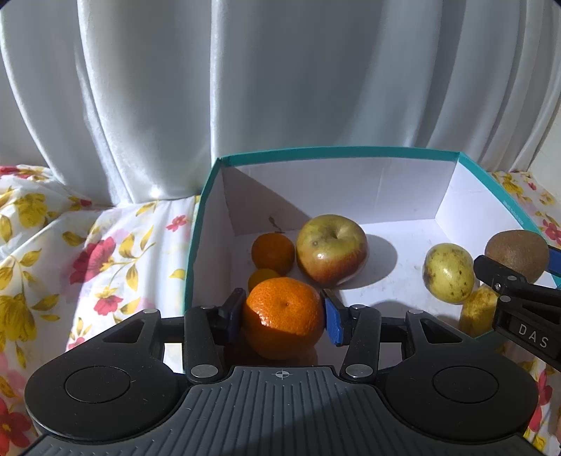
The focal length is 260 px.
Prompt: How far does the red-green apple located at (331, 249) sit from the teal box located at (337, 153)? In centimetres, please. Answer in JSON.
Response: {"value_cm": 9.8}

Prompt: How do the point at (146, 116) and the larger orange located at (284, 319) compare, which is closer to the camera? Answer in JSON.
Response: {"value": "larger orange located at (284, 319)"}

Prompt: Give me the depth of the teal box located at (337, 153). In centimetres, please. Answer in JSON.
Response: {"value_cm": 24.8}

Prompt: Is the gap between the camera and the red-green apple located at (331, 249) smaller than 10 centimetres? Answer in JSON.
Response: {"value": false}

